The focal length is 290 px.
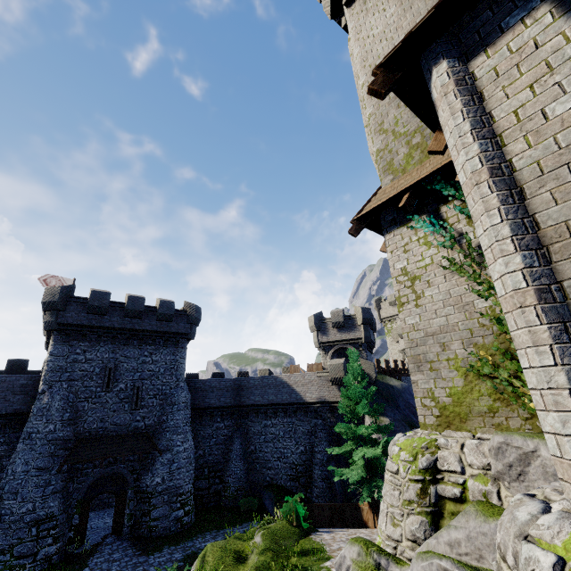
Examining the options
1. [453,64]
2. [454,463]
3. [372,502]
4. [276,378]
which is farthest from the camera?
[276,378]

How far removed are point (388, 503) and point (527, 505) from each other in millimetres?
4214

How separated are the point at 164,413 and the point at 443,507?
23155 millimetres

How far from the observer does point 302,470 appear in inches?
970

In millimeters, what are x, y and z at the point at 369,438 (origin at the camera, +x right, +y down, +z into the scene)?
(5602, 10166, 18969)

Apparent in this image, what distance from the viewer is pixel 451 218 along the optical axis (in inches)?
265

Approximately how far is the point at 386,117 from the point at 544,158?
699cm

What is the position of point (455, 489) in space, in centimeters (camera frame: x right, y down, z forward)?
(305, 366, 513)

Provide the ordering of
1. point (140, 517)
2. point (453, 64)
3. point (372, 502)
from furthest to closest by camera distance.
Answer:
1. point (140, 517)
2. point (372, 502)
3. point (453, 64)

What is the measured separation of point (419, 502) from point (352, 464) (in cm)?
1504

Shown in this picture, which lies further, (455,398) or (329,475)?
(329,475)

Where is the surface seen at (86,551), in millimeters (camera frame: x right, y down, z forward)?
(-12626, 16864, 18078)

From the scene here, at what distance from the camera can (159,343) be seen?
24922 mm

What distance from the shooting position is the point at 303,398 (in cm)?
2602

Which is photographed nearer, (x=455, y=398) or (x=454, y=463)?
(x=454, y=463)

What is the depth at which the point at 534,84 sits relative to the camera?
3.24m

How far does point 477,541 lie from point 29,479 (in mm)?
23728

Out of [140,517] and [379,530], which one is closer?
[379,530]

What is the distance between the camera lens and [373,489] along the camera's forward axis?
53.0 ft

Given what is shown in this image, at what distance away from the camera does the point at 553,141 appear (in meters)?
3.01

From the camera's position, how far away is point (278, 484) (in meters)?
25.0

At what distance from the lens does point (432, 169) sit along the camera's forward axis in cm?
671

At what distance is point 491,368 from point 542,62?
479 centimetres
